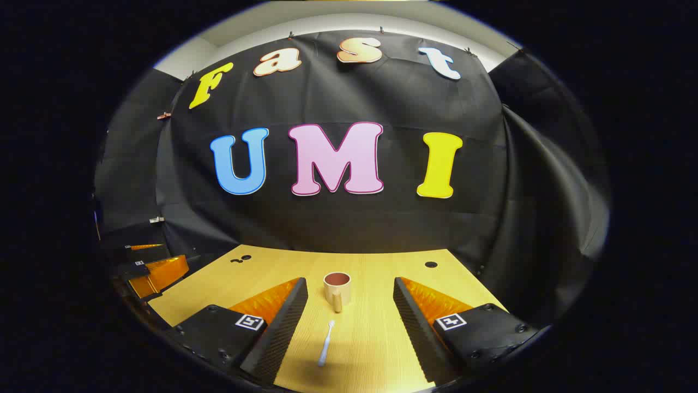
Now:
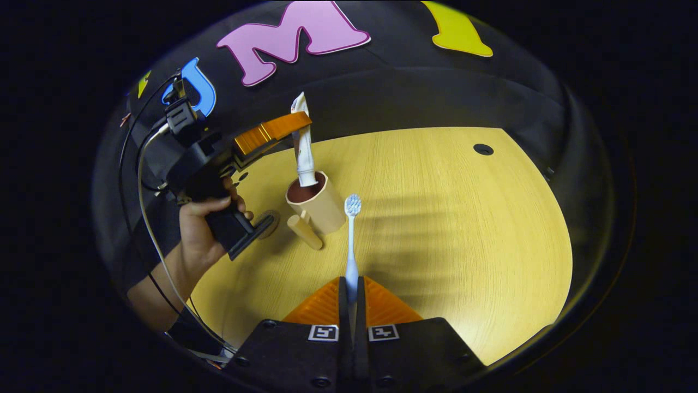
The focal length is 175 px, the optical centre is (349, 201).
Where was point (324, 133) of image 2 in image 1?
hidden
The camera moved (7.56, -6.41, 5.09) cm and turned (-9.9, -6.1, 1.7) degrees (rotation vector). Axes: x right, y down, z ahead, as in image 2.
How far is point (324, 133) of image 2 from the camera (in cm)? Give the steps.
In image 1: hidden, so can't triangulate
Depth by eye: about 54.8 cm
